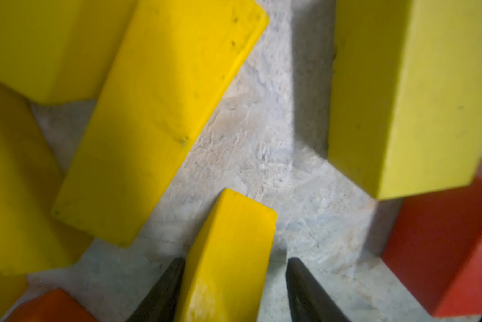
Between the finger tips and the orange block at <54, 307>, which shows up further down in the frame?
The orange block at <54, 307>
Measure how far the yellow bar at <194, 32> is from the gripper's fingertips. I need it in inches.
4in
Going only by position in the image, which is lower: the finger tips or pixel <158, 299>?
Pixel <158, 299>
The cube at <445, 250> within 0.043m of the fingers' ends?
No
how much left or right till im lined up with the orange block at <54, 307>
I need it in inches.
Left by 4in
